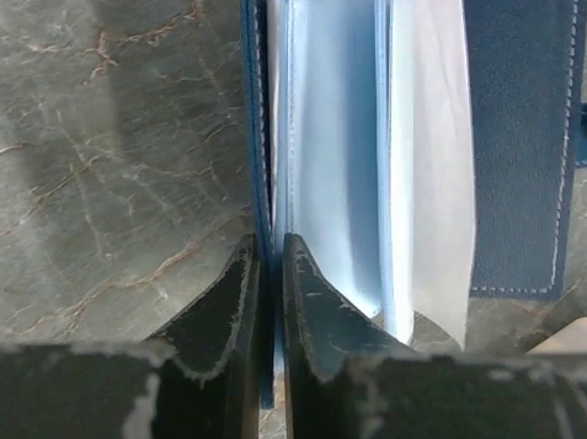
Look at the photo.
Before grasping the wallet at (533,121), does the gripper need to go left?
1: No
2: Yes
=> 1
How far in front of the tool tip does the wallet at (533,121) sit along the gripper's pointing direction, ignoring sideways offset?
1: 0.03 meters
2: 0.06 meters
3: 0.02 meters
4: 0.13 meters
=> 1
